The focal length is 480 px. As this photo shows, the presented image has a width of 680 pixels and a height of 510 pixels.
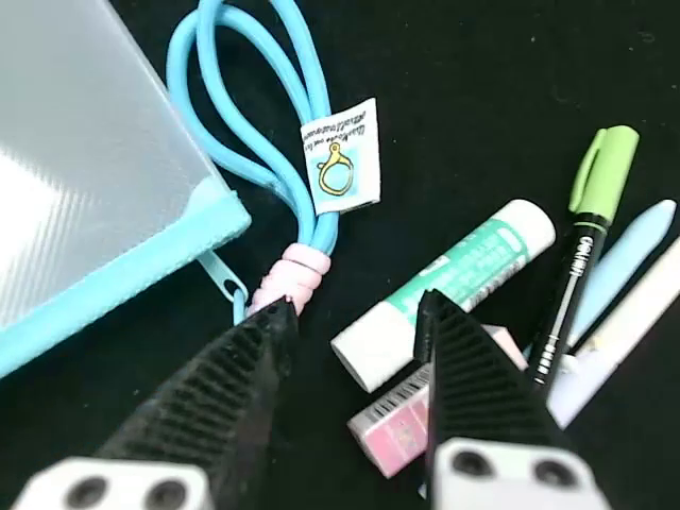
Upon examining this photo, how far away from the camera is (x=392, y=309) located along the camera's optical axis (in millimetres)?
146

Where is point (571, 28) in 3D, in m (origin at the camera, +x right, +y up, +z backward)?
(0.093, 0.087, -0.190)

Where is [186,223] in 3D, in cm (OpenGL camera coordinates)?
(-4.0, 0.7, -13.0)

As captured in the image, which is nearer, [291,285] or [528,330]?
[291,285]

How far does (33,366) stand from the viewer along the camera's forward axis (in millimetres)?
142

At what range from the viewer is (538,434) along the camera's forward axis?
8.3 centimetres

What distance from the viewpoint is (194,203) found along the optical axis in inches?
6.05

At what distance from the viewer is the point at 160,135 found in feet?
0.509

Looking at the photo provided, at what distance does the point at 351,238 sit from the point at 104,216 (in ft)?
0.258

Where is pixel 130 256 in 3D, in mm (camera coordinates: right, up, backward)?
(-55, -2, -131)

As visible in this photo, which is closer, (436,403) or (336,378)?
(436,403)

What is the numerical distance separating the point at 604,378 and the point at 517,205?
0.223 ft

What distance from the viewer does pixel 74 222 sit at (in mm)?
148

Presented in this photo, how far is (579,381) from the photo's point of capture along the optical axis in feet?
0.537

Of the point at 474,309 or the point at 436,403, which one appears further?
the point at 474,309

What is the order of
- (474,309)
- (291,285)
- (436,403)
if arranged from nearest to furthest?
1. (436,403)
2. (291,285)
3. (474,309)

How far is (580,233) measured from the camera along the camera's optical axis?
170 millimetres

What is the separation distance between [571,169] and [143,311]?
16.0 centimetres

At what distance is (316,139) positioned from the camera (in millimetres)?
146

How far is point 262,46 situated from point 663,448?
20.3 centimetres

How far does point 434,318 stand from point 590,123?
121mm

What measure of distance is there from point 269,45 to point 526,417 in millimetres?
128

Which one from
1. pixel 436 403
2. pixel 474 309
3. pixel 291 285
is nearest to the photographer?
pixel 436 403
